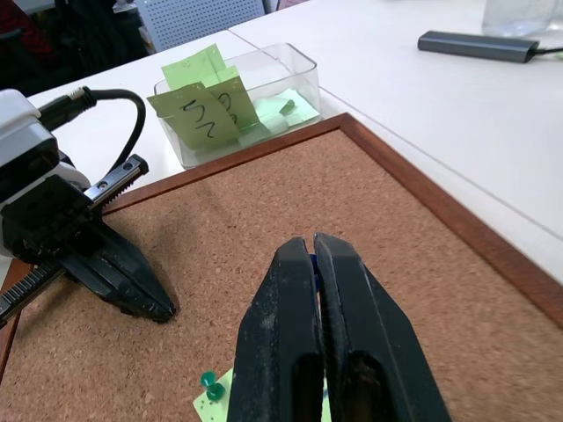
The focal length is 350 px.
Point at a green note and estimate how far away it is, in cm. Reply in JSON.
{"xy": [190, 110], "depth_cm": 29.3}
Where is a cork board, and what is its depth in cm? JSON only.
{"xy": [86, 362], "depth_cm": 17.9}
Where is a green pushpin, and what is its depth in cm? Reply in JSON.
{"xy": [215, 390], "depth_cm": 15.1}
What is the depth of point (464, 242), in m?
0.189
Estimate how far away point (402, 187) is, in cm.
22.9
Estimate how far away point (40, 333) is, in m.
0.199
